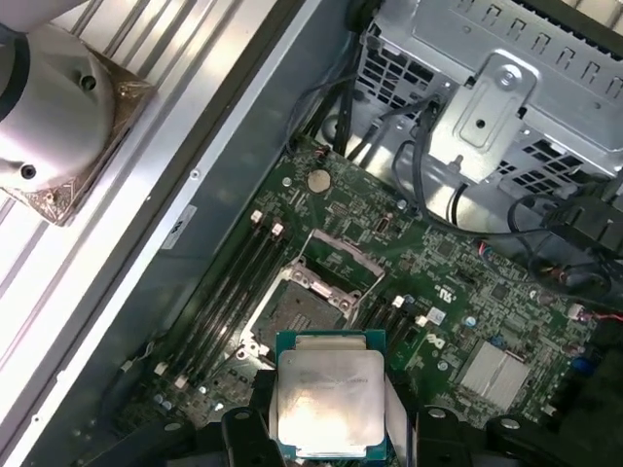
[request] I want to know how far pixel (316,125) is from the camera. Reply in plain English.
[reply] Relative to the camera, pixel (316,125) sits at a depth of 13.8 in.
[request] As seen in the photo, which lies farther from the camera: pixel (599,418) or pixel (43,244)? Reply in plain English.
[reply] Out of pixel (599,418) and pixel (43,244), the one further from the camera is pixel (43,244).
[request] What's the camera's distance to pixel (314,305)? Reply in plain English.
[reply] The camera depth at pixel (314,305) is 12.7 in.
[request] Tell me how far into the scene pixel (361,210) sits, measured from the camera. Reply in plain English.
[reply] In this image, the depth of pixel (361,210) is roughly 13.1 in.
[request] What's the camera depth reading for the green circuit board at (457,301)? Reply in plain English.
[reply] The distance from the camera to the green circuit board at (457,301) comes out to 12.9 in.
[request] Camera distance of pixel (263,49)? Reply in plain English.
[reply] Pixel (263,49) sits 7.4 in from the camera.
